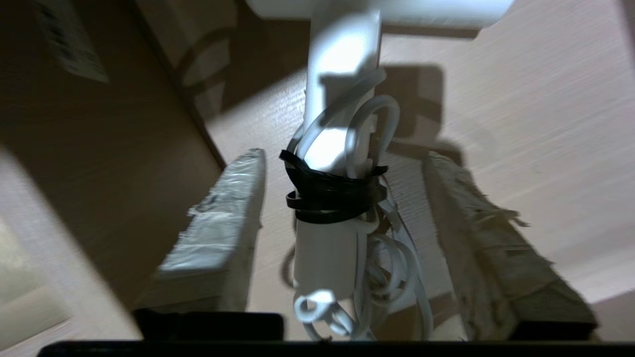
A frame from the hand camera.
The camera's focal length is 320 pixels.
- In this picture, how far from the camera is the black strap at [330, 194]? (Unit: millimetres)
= 148
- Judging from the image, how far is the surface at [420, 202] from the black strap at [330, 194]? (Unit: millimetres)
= 88
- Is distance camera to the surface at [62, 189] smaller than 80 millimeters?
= no
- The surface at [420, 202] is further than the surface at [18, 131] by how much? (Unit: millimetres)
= 101
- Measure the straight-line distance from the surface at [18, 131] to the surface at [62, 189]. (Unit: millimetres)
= 23
